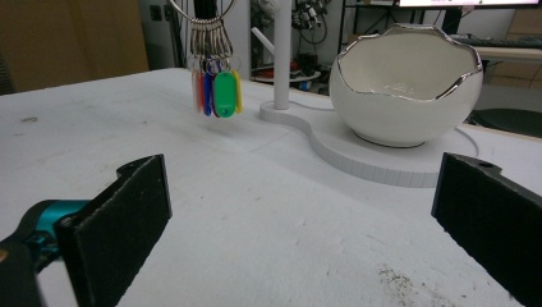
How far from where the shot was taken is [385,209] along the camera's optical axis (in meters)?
0.203

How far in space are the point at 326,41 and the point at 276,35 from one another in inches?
106.26

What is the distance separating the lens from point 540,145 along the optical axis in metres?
0.292

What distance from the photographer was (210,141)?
30.9 centimetres

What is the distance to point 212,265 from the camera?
0.159 meters

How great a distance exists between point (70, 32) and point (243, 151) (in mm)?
1375

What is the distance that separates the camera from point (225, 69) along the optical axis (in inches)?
11.55

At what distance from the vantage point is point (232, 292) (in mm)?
143

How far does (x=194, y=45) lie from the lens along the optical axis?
292 mm

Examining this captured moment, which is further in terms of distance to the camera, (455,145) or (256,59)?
(256,59)

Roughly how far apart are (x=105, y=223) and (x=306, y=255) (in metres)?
0.129

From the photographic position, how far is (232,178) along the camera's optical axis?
0.792 ft

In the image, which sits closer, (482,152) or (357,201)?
(357,201)

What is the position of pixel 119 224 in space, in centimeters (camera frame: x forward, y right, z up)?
(6.3, -3.4, -1.6)

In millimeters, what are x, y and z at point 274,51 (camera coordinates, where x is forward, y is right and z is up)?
(338, 5, 125)

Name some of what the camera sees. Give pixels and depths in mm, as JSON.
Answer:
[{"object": "bowl", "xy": [403, 82], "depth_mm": 296}, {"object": "tags", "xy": [217, 90], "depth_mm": 294}, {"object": "pole", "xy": [281, 51], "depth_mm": 333}]

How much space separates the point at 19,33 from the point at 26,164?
1244 millimetres

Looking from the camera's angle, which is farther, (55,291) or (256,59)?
(256,59)
